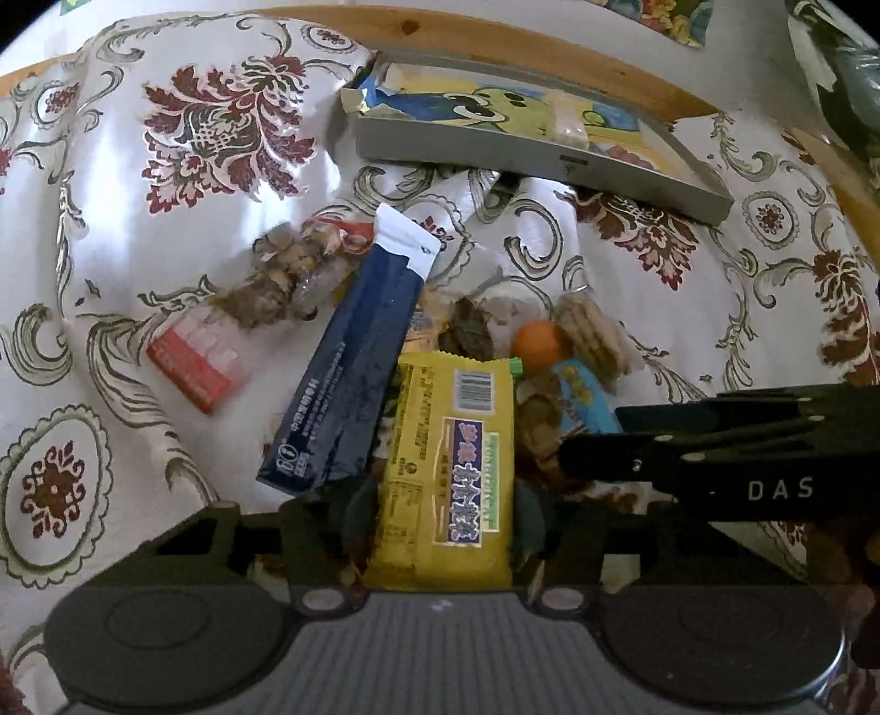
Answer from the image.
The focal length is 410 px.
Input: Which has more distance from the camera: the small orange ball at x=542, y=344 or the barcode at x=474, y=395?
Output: the small orange ball
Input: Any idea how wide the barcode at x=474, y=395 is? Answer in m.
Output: approx. 0.016 meters
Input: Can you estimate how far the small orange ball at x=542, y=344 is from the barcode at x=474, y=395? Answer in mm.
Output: approx. 59 millimeters
